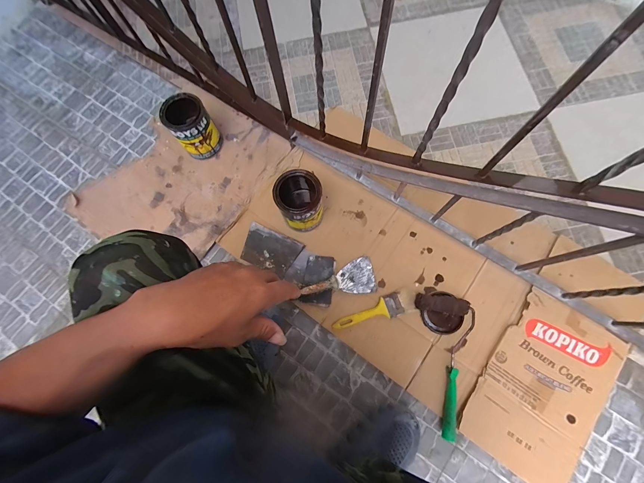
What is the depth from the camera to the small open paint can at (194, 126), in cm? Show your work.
Edges: (168, 97), (217, 153)
Real size across the line of sight ≈ 19.3 cm
Apparent size = √((217 - 168)² + (153 - 97)²) = 74 px
Focal length ≈ 280 px
Depth = focal length · real size / apparent size = 280 · 19.3 / 74 = 73.0 cm
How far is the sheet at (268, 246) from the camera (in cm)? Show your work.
Edges: (245, 238), (294, 261)
Real size across the line of sight ≈ 13.2 cm
Apparent size = √((294 - 245)² + (261 - 238)²) = 54 px
Depth = focal length · real size / apparent size = 280 · 13.2 / 54 = 68.4 cm
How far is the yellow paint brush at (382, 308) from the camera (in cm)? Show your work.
Edges: (331, 325), (418, 293)
Real size across the line of sight ≈ 21.1 cm
Apparent size = √((418 - 331)² + (325 - 293)²) = 93 px
Depth = focal length · real size / apparent size = 280 · 21.1 / 93 = 63.5 cm
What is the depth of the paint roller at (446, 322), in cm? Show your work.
Edges: (424, 293), (454, 443)
Real size across the line of sight ≈ 32.7 cm
Apparent size = √((454 - 424)² + (443 - 293)²) = 153 px
Depth = focal length · real size / apparent size = 280 · 32.7 / 153 = 59.8 cm
